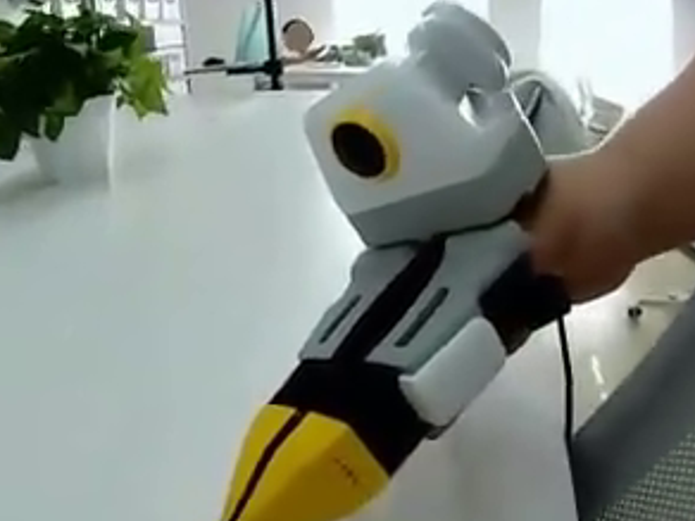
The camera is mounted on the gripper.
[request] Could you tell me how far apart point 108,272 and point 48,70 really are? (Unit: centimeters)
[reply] Just about 39.8 centimeters.
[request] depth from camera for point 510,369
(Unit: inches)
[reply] I'd estimate 11.7 inches.
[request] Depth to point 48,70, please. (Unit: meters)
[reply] 0.584 meters from the camera.
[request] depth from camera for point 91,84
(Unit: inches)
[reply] Maybe 24.7 inches.
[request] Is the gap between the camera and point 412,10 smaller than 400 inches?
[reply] yes
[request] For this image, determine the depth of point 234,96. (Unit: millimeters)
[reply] Estimated at 1634 millimeters.
